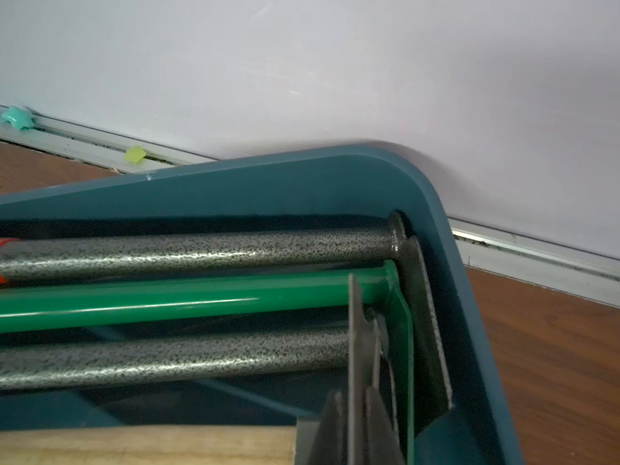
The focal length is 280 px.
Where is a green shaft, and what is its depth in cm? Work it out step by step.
Position in the image: (150, 300)
Endpoints: (178, 279), (181, 318)
Span in pixels = sqrt((181 - 178)^2 + (318 - 279)^2) = 39 px
Physical span ≈ 2.1 cm
Distance = focal length * physical span / span in pixels = 280 * 2.1 / 39 = 15.1 cm
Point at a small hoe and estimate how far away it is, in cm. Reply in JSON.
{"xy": [150, 361], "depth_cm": 14.3}
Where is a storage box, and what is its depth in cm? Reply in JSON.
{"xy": [279, 170], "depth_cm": 17.0}
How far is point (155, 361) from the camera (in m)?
0.144
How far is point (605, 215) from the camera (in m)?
0.172
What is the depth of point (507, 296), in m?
0.202
